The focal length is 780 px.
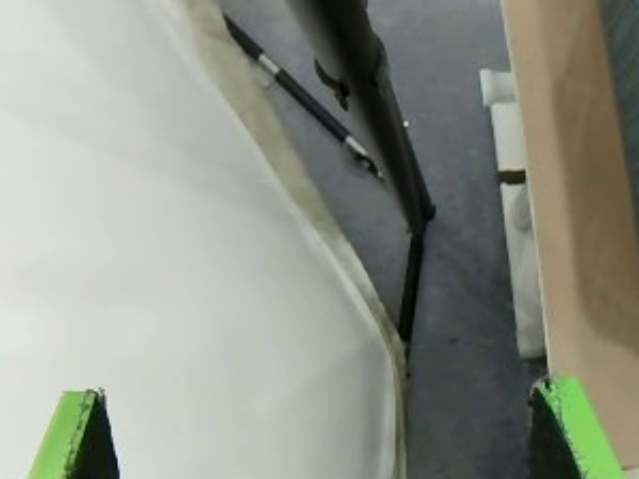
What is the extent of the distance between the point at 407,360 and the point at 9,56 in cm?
100.0

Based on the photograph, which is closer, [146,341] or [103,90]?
[146,341]

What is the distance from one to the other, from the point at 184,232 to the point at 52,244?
25.2 centimetres

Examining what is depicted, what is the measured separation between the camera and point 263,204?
1.150 meters

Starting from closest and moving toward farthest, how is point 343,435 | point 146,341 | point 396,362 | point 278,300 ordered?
1. point 146,341
2. point 278,300
3. point 343,435
4. point 396,362

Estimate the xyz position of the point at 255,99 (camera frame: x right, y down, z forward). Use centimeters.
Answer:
(-12.4, -26.6, 146.4)

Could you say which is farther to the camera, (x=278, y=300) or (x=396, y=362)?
(x=396, y=362)

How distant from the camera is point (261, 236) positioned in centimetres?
98.7

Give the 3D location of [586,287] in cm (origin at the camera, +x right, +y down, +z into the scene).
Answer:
(19.1, 3.6, 53.5)

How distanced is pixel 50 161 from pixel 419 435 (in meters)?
1.046

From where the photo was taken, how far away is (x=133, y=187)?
0.656 m

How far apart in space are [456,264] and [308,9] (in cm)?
122.0

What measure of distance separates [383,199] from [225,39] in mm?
440

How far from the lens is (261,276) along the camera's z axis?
0.865 m

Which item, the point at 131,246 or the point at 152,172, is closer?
the point at 131,246

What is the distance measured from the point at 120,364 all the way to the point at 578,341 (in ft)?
1.034

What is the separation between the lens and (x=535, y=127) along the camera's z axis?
0.546m

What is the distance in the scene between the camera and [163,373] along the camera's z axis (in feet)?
1.734

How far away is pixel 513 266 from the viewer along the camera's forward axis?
139.7cm

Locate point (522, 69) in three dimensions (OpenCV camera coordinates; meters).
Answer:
(0.149, -0.125, 0.550)

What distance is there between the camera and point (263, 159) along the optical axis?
1.439 meters

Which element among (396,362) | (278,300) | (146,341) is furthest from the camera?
(396,362)

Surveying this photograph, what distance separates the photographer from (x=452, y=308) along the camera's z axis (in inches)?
56.03
